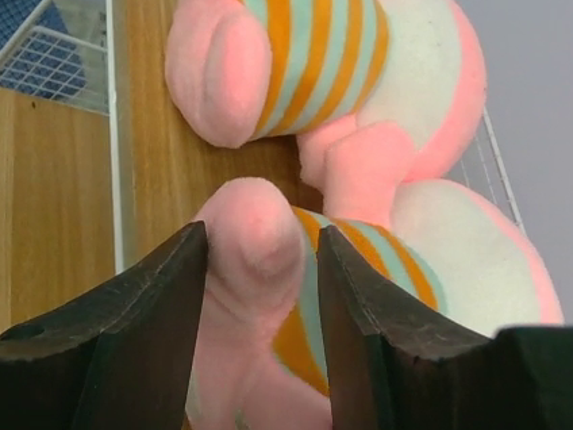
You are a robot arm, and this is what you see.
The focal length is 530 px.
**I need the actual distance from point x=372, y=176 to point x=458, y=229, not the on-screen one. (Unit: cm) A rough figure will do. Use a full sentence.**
Going straight from point x=372, y=176 to point x=458, y=229 covers 4 centimeters.

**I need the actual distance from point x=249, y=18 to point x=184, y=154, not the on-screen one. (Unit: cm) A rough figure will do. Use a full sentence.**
Going straight from point x=249, y=18 to point x=184, y=154 covers 6 centimeters.

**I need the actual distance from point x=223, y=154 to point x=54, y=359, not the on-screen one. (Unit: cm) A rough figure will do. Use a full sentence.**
Going straight from point x=223, y=154 to point x=54, y=359 covers 18 centimeters.

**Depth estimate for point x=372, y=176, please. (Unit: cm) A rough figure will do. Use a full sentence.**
The camera sees point x=372, y=176 at a depth of 21 centimeters.

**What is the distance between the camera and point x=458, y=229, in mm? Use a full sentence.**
In camera coordinates, point x=458, y=229 has a depth of 215 millimeters.

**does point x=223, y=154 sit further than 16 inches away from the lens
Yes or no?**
No.

